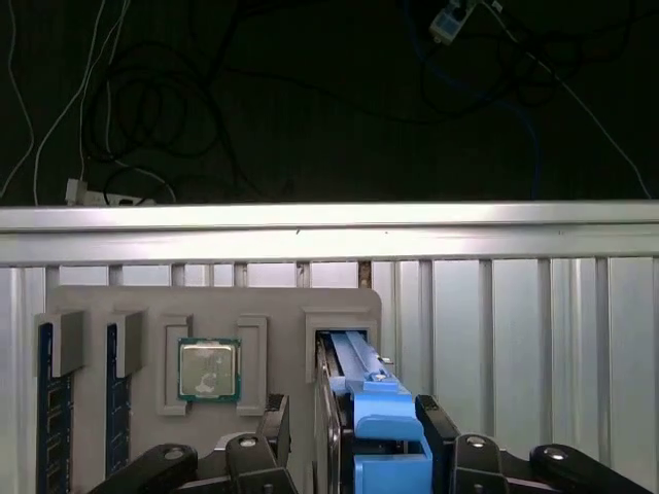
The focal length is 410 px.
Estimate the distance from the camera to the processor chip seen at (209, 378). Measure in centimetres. 24.0cm
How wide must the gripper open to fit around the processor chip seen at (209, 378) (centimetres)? 3.5cm
